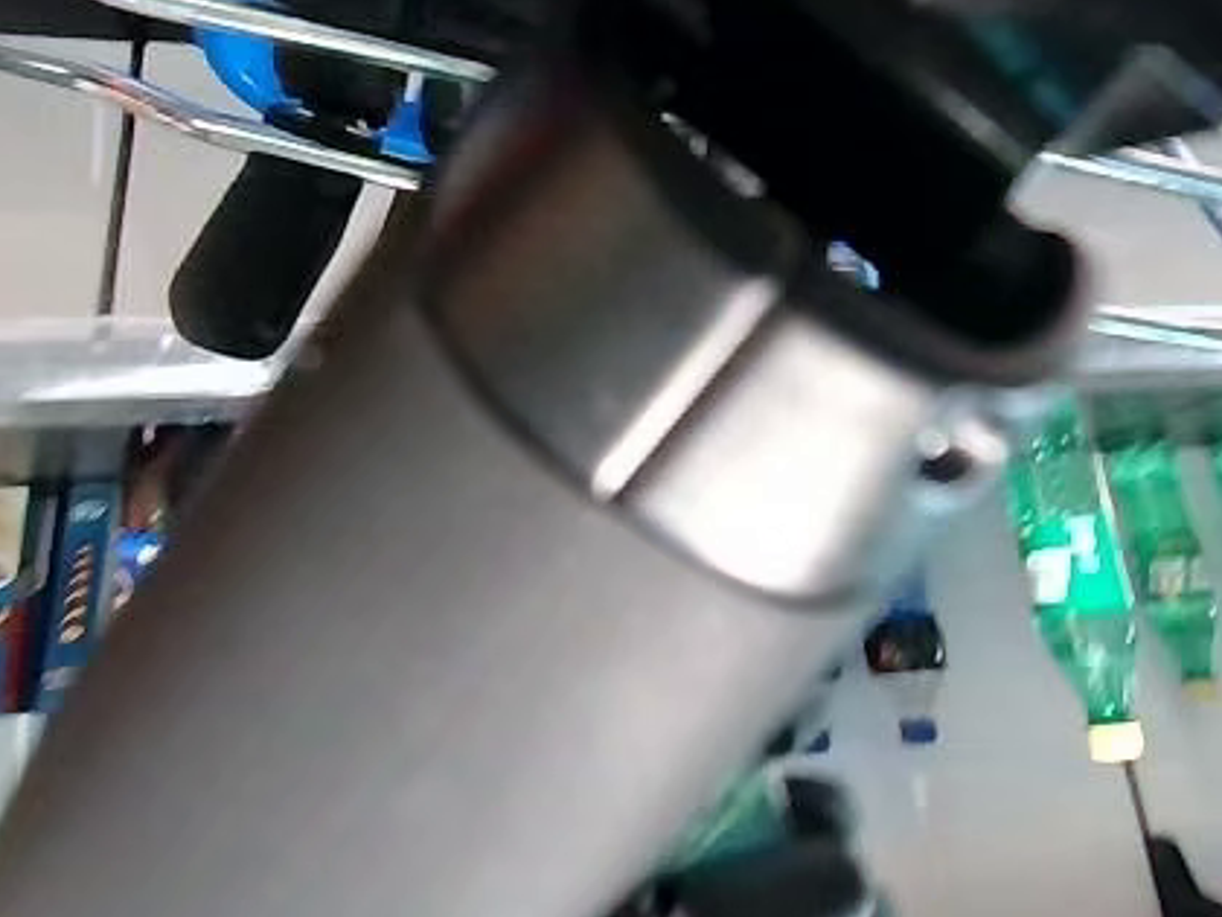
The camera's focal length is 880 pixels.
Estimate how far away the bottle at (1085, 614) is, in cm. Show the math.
Actual size: about 18.5 cm
Opposite edges: (1040, 434), (1122, 762)
Apparent size = sqrt((1122 - 1040)^2 + (762 - 434)^2) = 338 px
Distance from the camera = focal length * actual size / apparent size = 880 * 18.5 / 338 = 48.2 cm
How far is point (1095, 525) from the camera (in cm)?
51.0
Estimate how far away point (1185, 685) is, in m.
0.71
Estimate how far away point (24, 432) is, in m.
0.42
